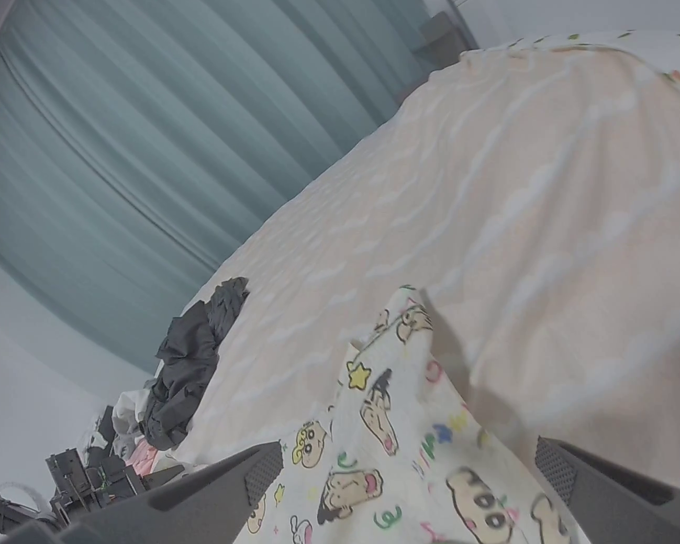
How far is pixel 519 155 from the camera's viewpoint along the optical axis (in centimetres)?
18.4

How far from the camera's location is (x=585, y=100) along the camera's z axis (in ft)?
0.453

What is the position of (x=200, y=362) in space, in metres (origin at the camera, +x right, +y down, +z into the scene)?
(-0.327, 0.195, 0.585)

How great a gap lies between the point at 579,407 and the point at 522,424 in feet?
0.116

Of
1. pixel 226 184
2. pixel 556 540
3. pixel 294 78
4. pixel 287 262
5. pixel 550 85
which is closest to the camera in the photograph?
pixel 556 540

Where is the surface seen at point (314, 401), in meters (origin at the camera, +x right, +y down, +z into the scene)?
(-0.031, 0.134, 0.269)

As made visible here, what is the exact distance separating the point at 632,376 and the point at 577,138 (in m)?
0.167

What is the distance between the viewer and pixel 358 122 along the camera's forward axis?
127.2 cm

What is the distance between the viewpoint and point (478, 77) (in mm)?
300

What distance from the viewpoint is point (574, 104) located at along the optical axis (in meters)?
0.146

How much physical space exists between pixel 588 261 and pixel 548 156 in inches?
3.47

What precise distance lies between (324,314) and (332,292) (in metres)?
0.036

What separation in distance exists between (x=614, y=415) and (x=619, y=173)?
0.158 m

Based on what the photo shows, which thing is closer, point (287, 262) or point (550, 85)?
point (550, 85)

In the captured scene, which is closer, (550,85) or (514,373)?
(514,373)

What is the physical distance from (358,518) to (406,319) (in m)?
0.156

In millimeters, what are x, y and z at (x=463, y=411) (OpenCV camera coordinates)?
(61, 71, 117)

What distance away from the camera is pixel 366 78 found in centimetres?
117.9

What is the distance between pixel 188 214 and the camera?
149.8cm

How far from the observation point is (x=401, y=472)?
14.3 cm

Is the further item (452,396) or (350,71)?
(350,71)

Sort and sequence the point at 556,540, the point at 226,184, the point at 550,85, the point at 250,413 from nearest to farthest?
the point at 556,540 < the point at 550,85 < the point at 250,413 < the point at 226,184

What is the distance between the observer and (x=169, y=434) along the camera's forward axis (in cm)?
48.5
